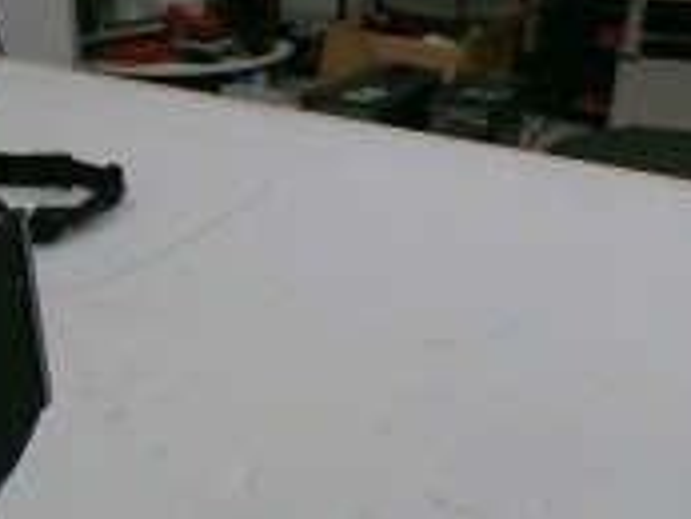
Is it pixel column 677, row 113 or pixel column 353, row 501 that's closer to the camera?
Pixel column 353, row 501
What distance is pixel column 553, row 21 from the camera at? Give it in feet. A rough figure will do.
9 ft
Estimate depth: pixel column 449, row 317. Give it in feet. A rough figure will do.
1 ft
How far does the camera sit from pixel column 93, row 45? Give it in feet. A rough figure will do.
9 ft
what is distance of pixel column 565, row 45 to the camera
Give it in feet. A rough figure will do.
9 ft
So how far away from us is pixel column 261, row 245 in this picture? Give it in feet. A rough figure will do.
1 ft
